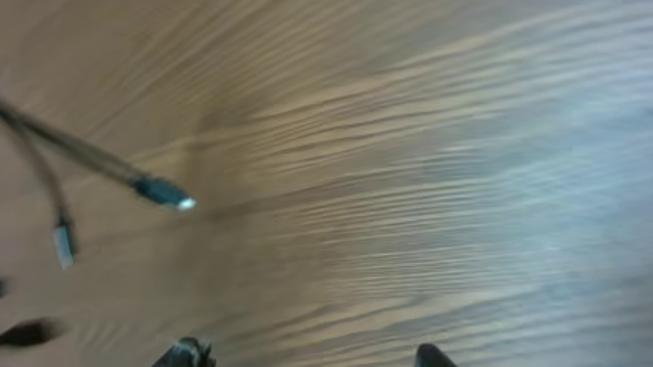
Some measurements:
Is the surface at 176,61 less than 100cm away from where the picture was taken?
Yes
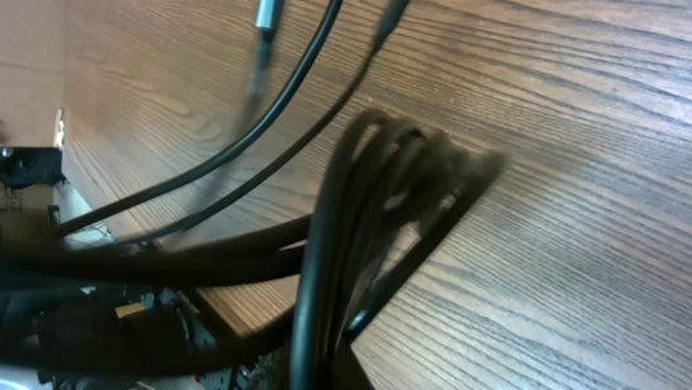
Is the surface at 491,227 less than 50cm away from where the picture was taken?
Yes
